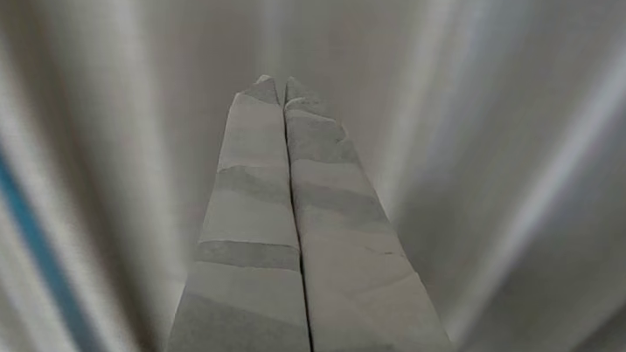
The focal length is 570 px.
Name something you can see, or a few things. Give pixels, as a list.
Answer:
- curtains [502, 30]

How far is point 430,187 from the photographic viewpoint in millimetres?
796

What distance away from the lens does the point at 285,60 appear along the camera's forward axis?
61.0 centimetres

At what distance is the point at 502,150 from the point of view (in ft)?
2.53

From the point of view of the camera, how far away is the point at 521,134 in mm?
756
